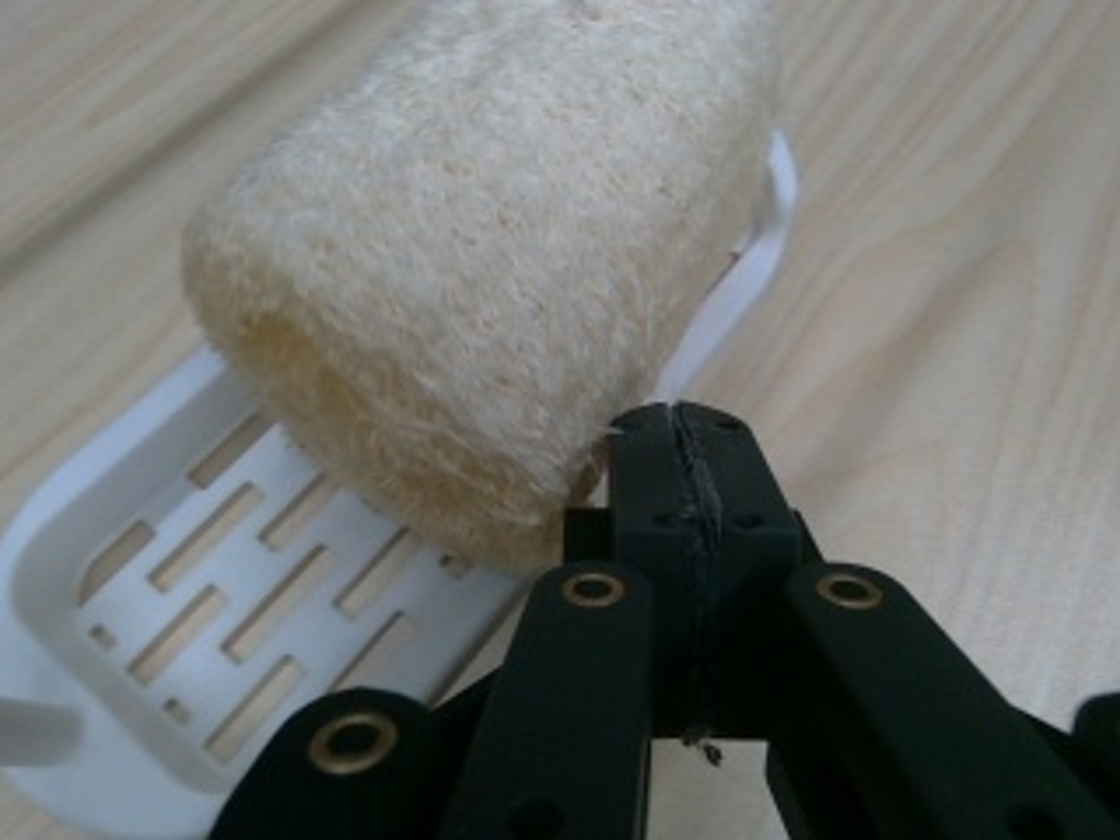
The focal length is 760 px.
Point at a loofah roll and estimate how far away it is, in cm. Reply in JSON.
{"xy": [498, 246], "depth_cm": 9.0}
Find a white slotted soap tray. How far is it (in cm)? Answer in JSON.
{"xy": [194, 579], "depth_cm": 12.6}
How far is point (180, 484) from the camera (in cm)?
13.1
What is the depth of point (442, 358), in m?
0.088
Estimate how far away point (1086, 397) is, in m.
0.152
